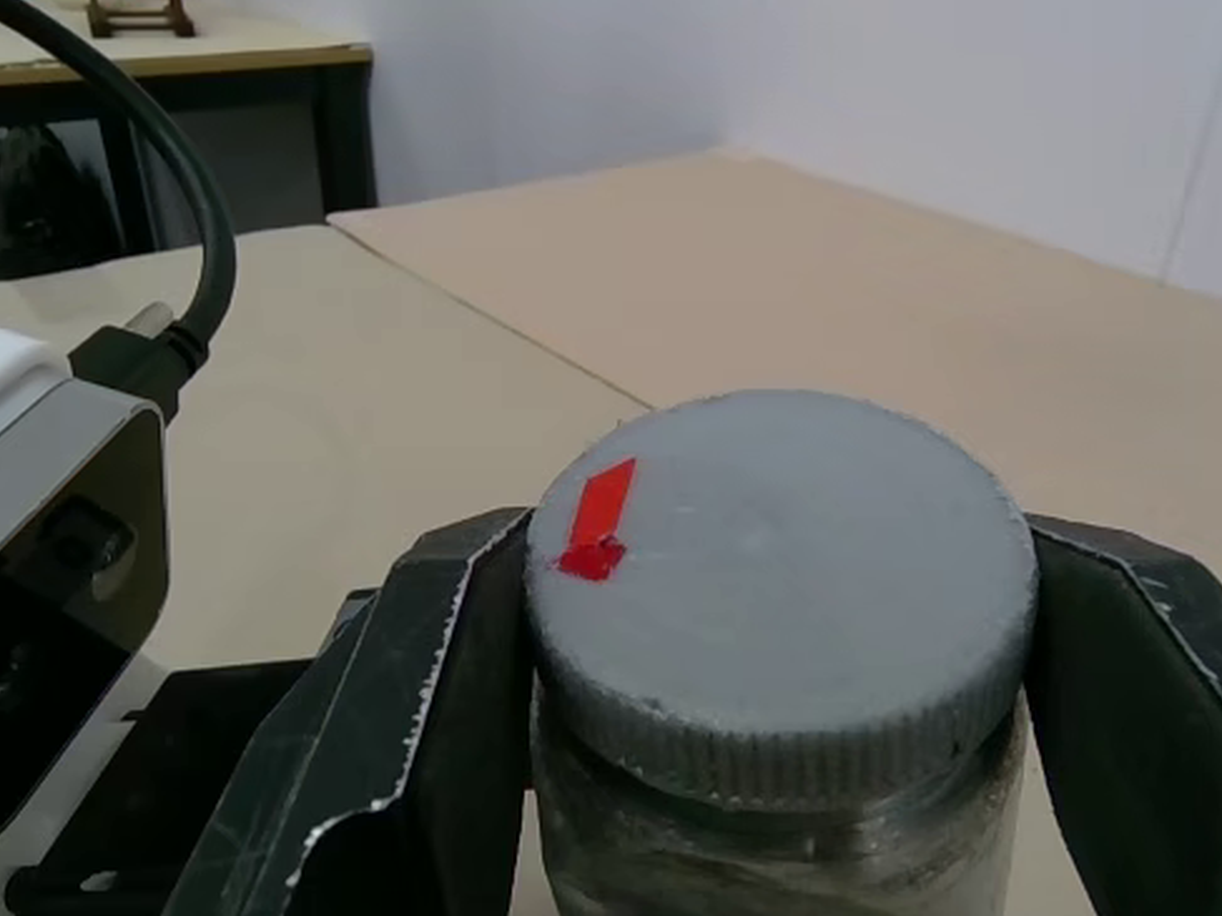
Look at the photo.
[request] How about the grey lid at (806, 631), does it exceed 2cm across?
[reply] yes
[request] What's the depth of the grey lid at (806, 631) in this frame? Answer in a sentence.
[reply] The estimated depth of the grey lid at (806, 631) from the camera is 8.1cm.
